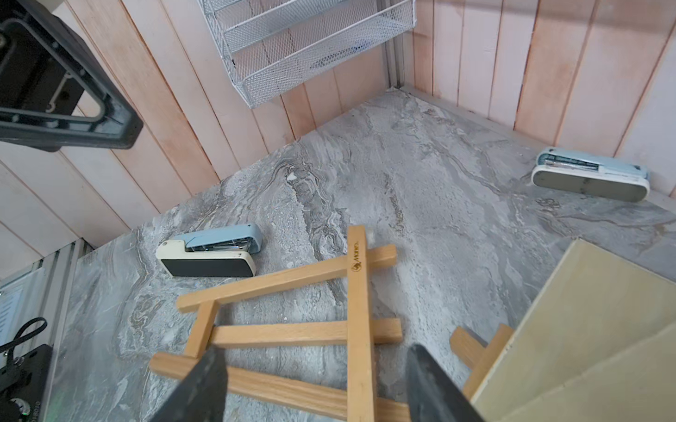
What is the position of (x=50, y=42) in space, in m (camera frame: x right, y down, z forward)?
(-0.130, -0.071, 0.126)

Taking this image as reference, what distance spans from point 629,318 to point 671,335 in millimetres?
22

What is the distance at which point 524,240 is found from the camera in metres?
0.379

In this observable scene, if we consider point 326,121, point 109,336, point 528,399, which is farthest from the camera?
point 326,121

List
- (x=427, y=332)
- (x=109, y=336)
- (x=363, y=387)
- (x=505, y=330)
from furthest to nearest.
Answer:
(x=109, y=336), (x=427, y=332), (x=505, y=330), (x=363, y=387)

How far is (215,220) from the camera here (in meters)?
0.532

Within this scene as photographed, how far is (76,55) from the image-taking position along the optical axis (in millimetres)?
129

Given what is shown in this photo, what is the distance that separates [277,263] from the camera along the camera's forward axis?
1.424 ft

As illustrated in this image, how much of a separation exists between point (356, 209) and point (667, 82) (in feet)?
1.228

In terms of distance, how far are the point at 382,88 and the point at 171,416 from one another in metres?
0.715

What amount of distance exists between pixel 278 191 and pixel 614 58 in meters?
0.483

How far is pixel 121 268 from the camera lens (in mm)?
502

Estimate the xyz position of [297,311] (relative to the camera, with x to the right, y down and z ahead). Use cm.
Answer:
(-5.1, 11.1, 38.0)

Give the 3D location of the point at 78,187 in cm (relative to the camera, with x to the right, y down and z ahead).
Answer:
(-44.9, -3.9, 50.5)

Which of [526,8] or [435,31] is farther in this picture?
[435,31]

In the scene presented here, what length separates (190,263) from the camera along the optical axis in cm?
42.4

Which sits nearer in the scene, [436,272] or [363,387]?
[363,387]

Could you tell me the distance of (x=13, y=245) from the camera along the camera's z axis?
1.645 ft

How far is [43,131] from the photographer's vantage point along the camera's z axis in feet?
0.424

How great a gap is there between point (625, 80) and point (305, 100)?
0.483m

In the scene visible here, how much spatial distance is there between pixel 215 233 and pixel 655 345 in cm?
45.9

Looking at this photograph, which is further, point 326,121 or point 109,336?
point 326,121

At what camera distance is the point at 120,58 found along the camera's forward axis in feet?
1.463
